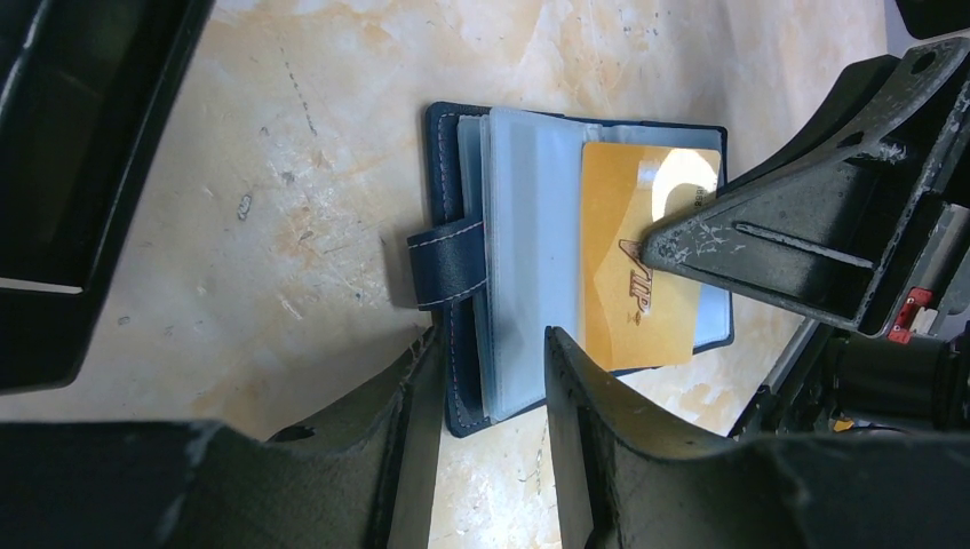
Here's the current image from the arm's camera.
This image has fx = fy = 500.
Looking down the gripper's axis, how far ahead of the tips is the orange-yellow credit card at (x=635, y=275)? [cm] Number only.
4

